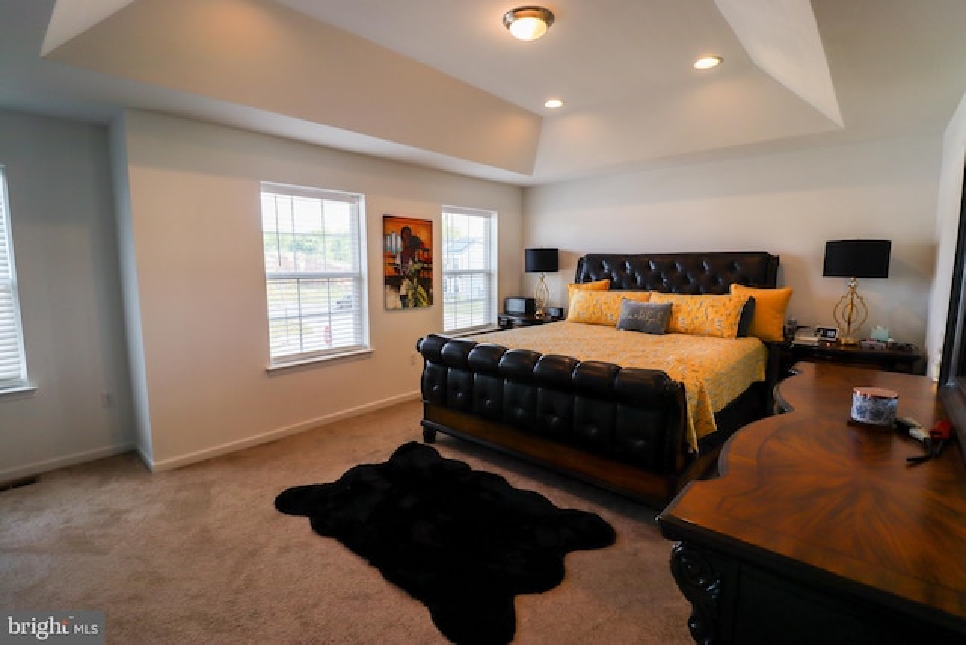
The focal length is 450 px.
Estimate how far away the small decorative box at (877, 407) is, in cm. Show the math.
Edges: (850, 406), (897, 406)
Actual size ≈ 14.8 cm
Size in the image = 897 − 850 = 47 px
Depth = focal length × actual size ÷ size in the image = 450 × 14.8 ÷ 47 = 141.7 cm
